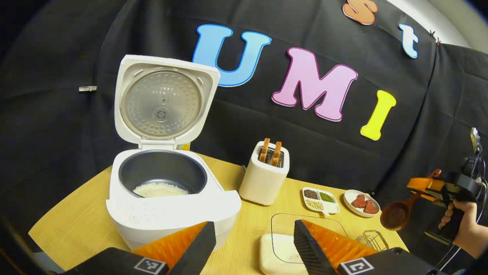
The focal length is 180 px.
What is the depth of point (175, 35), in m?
0.62
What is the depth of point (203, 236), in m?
0.12
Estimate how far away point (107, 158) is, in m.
0.72
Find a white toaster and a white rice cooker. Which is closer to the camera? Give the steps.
White toaster: at (265, 181), depth ≈ 52.0 cm
White rice cooker: at (172, 200), depth ≈ 24.2 cm
Depths: 24.2 < 52.0
Closer: white rice cooker
